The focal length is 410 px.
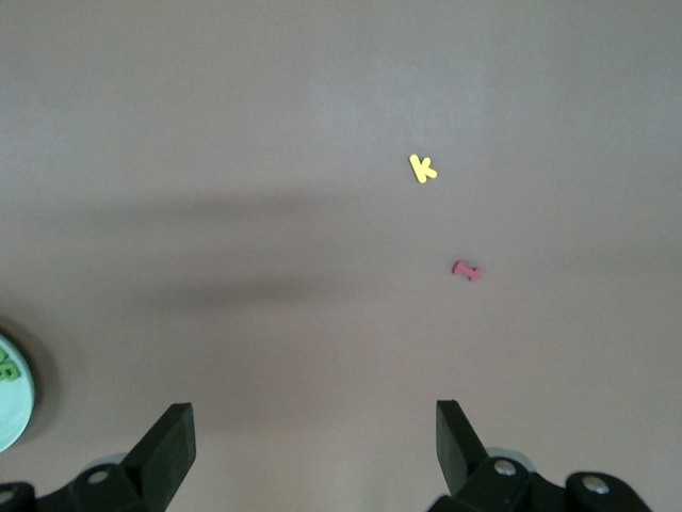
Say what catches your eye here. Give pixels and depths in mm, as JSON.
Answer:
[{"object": "yellow letter", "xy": [422, 169], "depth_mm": 473}]

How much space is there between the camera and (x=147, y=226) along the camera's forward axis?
48.1 centimetres

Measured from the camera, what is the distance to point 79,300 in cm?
50.0

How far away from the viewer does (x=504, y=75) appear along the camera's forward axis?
455 mm

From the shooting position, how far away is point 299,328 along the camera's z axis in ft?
1.701

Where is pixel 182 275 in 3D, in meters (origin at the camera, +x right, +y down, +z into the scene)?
(-0.194, 0.022, 0.497)

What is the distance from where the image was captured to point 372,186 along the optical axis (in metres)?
0.480

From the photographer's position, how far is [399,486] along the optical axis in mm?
583

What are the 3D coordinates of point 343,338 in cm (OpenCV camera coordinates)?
(0.1, 10.3, 52.4)

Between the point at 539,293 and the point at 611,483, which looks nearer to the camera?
the point at 611,483

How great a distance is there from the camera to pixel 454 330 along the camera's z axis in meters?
0.527

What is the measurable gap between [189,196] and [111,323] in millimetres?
191

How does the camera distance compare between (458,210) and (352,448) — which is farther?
(352,448)

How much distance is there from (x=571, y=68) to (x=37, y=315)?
2.271ft

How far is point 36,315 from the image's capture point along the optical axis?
0.502 m

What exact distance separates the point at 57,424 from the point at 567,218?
0.704 metres

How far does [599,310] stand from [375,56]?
0.421 metres

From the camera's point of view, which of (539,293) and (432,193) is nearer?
(432,193)
